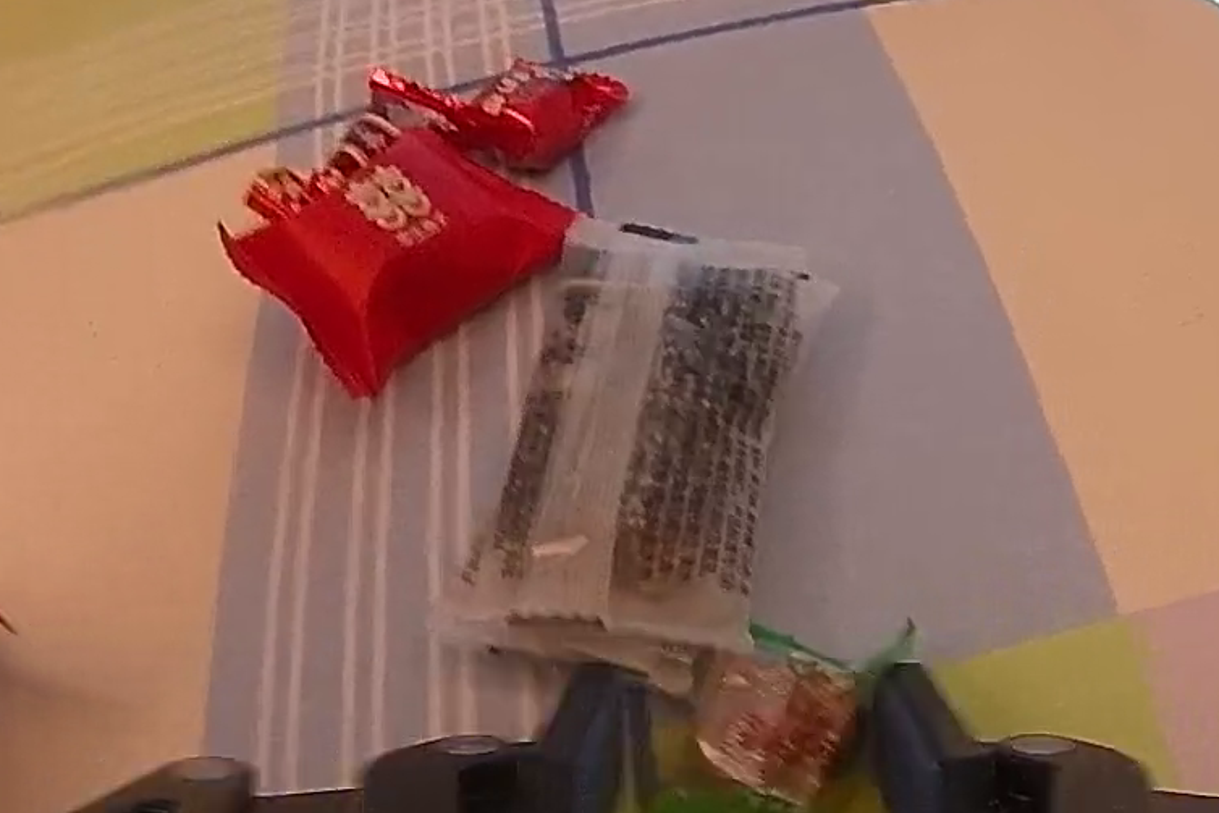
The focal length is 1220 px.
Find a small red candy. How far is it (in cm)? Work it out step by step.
Position in the image: (524, 104)
Endpoints: (387, 117), (608, 117)
Size in the image = 608 − 387 = 221 px
Actual size ≈ 5.1 cm
Distance from the camera = focal length × actual size ÷ size in the image = 1220 × 5.1 ÷ 221 = 28.2 cm
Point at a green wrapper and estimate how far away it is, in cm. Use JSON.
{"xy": [778, 716], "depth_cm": 16.0}
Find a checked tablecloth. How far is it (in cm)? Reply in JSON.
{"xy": [1075, 291], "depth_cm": 23.0}
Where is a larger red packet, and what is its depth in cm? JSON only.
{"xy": [406, 248], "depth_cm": 21.7}
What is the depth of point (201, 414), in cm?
22.6
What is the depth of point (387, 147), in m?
0.234
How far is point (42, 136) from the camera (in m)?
0.298
